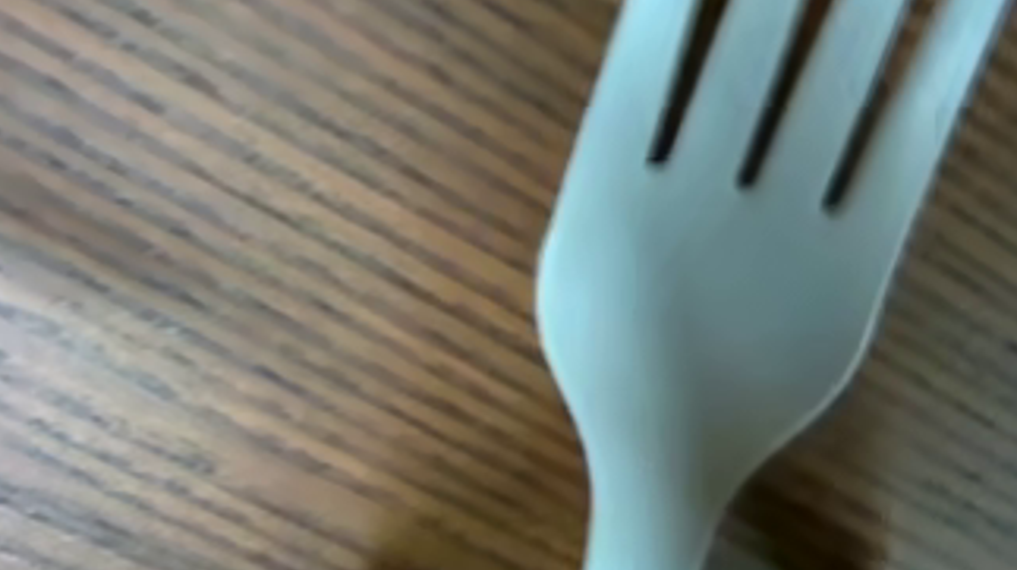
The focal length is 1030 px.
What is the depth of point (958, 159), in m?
0.082
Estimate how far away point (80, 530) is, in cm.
9.2
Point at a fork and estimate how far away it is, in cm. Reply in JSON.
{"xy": [713, 275], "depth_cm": 8.5}
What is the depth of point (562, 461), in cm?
9.1
